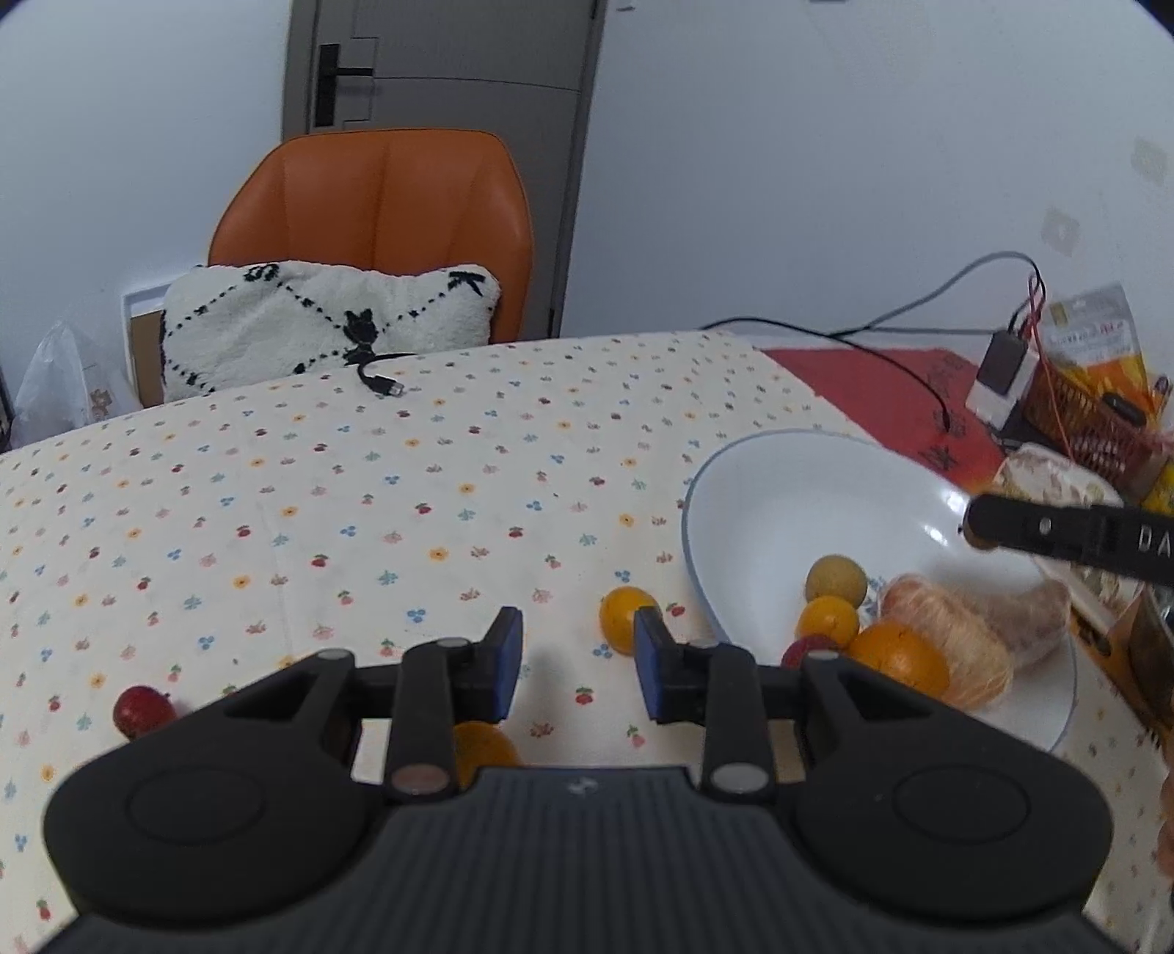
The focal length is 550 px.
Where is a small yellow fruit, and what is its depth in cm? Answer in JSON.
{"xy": [617, 607], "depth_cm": 20.1}
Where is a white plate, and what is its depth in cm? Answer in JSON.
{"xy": [776, 501], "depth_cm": 26.3}
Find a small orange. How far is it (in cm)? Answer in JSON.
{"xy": [829, 617], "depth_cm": 19.4}
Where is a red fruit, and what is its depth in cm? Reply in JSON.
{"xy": [140, 710], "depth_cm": 12.6}
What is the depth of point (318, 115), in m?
1.06
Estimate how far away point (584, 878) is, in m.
0.04
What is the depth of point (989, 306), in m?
0.63
